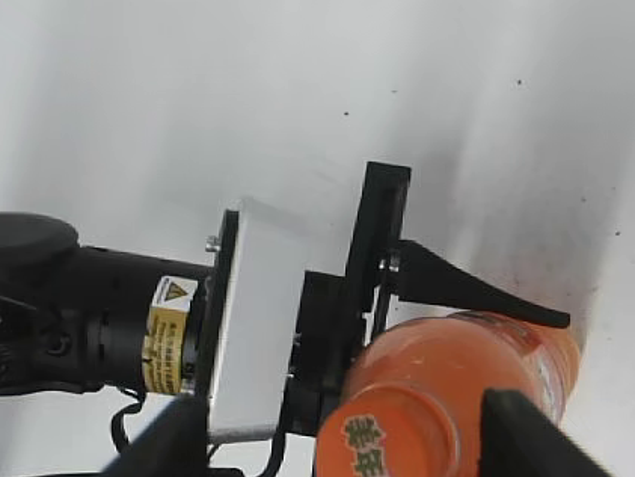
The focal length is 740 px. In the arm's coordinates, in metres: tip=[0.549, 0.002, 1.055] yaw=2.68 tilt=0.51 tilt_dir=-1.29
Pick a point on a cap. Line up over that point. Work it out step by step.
Cap: pixel (373, 464)
Where the gripper would land: (420, 391)
Offset right in the image ≈ -0.008 m
Offset up in the image ≈ -0.015 m
Image right, in the arm's axes = (cos(yaw), sin(yaw)) = (cos(2.68), sin(2.68)) = (-0.895, 0.445)
Image up, in the arm's axes = (-sin(yaw), cos(yaw)) = (-0.445, -0.895)
Move = offset right × image right + offset up × image up = -0.008 × (-0.895, 0.445) + (-0.015) × (-0.445, -0.895) = (0.014, 0.010) m
Goal = tip + move = (0.549, 0.002) + (0.014, 0.010) = (0.563, 0.012) m
Length of the move = √(0.014² + 0.010²) = 0.017 m
Lined up to begin with (within 0.02 m)? 0.017 < 0.02, so yes
